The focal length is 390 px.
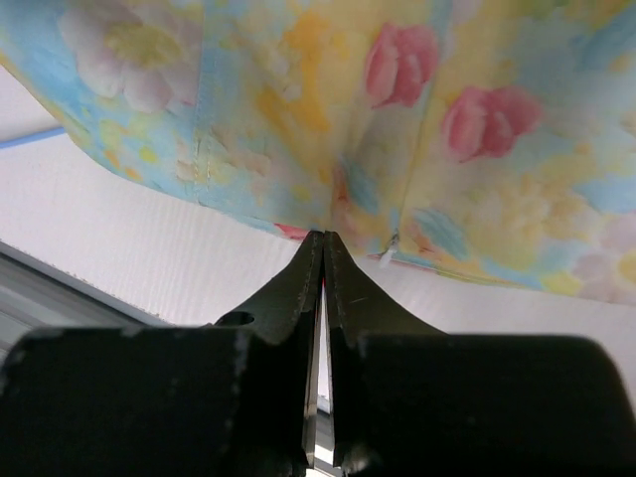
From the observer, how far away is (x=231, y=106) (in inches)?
6.36

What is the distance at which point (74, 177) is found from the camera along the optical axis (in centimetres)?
21.4

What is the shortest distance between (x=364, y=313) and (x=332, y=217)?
9.2 cm

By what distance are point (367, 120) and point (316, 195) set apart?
0.037 meters

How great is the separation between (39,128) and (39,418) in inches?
9.00

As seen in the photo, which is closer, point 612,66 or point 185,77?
point 612,66

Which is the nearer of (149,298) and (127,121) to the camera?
(127,121)

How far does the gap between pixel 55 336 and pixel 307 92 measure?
139 millimetres

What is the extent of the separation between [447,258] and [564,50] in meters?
0.088

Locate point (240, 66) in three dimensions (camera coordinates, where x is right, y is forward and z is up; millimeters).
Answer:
(-30, 157, 69)

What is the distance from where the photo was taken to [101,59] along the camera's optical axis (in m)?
0.157

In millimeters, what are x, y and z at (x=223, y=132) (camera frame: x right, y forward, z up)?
(-39, 165, 44)

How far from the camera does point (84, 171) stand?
21.2 cm

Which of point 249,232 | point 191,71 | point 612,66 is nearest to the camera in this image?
point 612,66

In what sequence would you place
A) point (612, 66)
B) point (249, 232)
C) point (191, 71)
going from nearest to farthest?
point (612, 66), point (191, 71), point (249, 232)

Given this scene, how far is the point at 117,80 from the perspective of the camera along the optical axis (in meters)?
0.162

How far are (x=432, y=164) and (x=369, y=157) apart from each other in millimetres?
26

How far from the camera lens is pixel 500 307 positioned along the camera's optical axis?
0.184 metres

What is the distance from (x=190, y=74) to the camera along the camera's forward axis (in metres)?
0.160

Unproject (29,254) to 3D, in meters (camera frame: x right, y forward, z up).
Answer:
(-0.171, 0.232, -0.011)

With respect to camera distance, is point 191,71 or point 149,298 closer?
point 191,71

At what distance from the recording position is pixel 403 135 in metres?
0.155

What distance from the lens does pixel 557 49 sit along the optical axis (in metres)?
0.134
